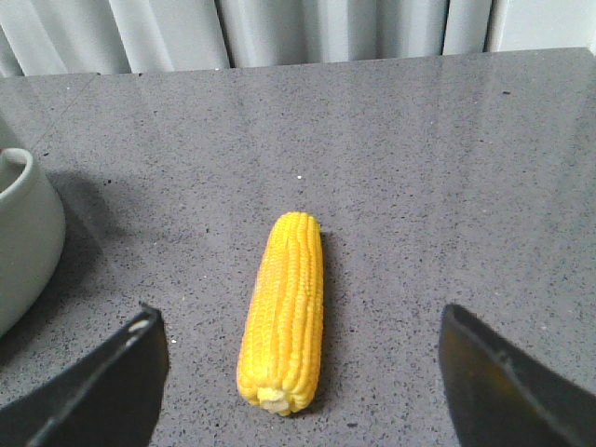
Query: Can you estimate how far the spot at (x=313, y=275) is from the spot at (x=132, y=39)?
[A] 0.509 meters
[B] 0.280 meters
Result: A
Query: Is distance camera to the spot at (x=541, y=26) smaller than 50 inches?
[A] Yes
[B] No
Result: A
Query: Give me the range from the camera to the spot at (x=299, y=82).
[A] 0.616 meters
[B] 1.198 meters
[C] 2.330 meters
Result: A
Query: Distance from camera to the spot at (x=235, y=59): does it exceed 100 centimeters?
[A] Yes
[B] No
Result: B
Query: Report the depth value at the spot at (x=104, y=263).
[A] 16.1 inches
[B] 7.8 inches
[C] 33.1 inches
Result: A
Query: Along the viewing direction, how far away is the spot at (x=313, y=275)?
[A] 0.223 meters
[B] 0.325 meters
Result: B
